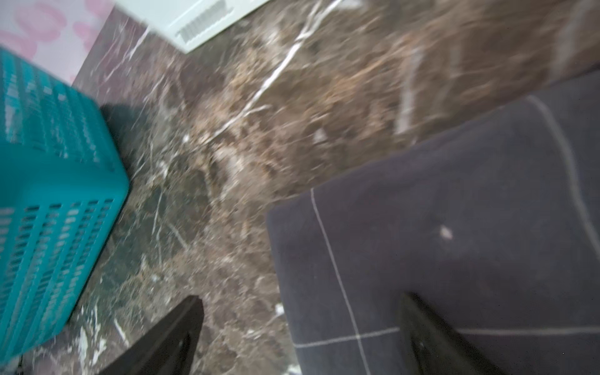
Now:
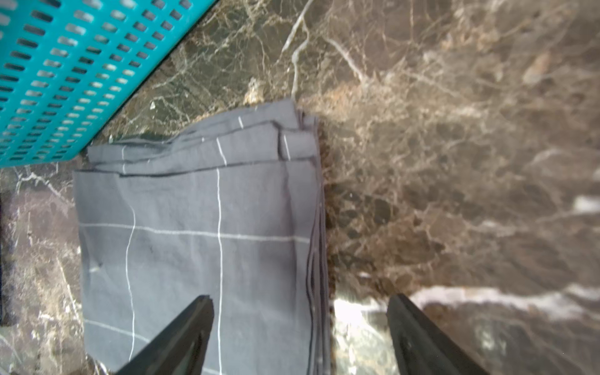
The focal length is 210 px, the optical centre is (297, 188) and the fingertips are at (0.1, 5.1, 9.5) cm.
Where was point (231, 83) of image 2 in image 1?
[134, 258]
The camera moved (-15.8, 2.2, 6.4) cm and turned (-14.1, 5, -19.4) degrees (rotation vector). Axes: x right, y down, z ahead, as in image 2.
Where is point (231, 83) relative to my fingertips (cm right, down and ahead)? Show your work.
Same point in image 1: (134, 258)
Lens distortion: small
Corrected for the turn = (134, 258) rotated by (14.1, -5, 19.4) degrees = (100, 145)
Disparity in x = 100 - 231 = -131 px
Pixels from centre = 100 - 297 = -197 px
Depth = (focal length × move right - pixels from centre × move ahead) / disparity = (210 × (-15.8) - (-197) × 6.4) / (-131) = (-3318 - (-1260.8)) / (-131) = -2057.2 / (-131) = 15.7 cm
Right of the camera ≈ -5.0 cm
Down from the camera ≈ -7.3 cm
From the fingertips = (right, down, depth) - fingertips = (-5.0, -7.3, 15.7) - (0.1, 5.1, 9.5) = (-5.1, -12.4, 6.2) cm
Between the fingers? no
